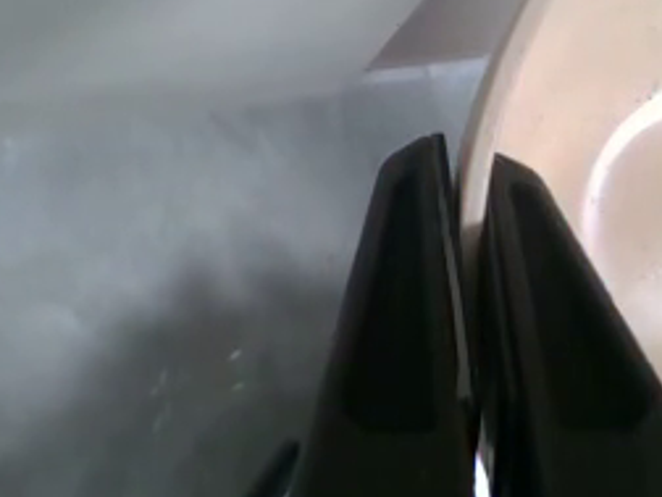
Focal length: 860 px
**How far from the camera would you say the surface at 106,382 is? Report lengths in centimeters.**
73.6 cm

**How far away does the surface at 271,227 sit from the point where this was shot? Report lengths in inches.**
30.4 in

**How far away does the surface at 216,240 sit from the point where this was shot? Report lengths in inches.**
29.9 in

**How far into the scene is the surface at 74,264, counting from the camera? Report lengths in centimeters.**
72.8 cm

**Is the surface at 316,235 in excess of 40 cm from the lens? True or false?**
true

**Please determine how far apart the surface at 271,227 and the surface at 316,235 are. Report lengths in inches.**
1.7 in

